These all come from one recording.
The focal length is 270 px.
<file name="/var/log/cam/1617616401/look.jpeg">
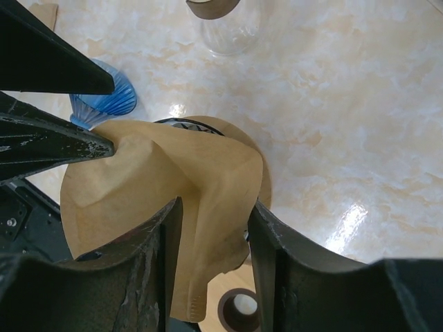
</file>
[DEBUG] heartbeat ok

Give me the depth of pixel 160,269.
around 9.2 centimeters

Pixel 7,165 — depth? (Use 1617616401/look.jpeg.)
around 13.6 centimeters

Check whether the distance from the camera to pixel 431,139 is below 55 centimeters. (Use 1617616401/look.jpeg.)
yes

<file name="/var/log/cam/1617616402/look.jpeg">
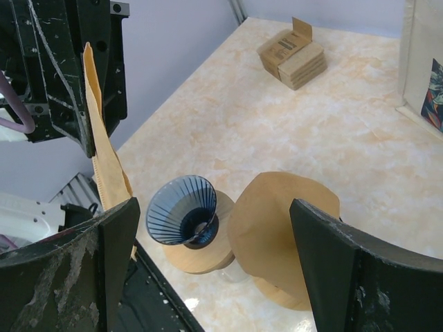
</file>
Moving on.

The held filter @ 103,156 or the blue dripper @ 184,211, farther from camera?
the blue dripper

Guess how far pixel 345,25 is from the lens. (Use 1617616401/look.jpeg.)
around 31.9 centimeters

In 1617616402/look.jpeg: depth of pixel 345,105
around 55.4 centimeters

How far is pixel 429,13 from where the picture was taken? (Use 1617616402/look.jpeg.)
around 31.6 centimeters

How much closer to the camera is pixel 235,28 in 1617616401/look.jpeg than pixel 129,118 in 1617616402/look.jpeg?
48.3 centimeters

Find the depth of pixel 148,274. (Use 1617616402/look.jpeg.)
around 53.4 centimeters

